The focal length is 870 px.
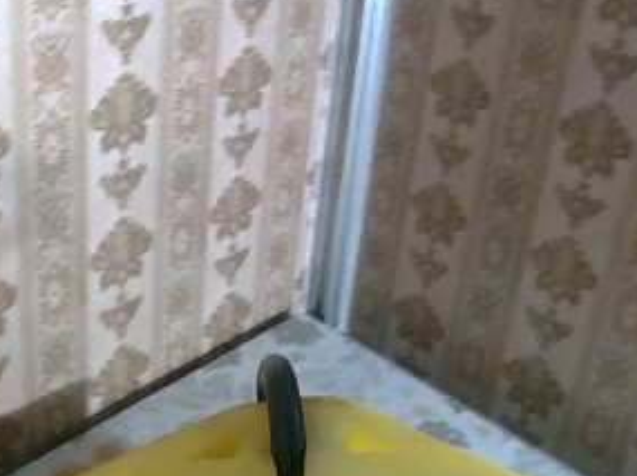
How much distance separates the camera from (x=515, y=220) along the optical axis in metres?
0.859

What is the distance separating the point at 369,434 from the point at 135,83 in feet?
2.156

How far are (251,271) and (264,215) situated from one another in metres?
0.064

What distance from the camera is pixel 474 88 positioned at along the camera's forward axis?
32.93 inches

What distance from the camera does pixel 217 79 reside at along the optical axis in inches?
30.64

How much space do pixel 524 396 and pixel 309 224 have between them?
0.948 feet

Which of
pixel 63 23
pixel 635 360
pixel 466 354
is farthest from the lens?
pixel 466 354

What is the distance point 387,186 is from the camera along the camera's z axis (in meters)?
0.952

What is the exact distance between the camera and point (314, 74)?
88.3cm

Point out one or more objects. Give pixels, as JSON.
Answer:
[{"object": "black cable", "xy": [278, 392]}]

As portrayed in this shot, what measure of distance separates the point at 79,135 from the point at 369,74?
338mm

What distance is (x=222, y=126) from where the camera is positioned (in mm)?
810

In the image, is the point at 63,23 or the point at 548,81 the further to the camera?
the point at 548,81

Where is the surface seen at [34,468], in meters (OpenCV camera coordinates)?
(-0.245, 0.196, 0.766)

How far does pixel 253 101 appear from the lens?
0.829 m

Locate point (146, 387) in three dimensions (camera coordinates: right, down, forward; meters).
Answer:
(-0.172, 0.146, 0.881)

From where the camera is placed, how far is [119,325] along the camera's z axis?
0.815 meters
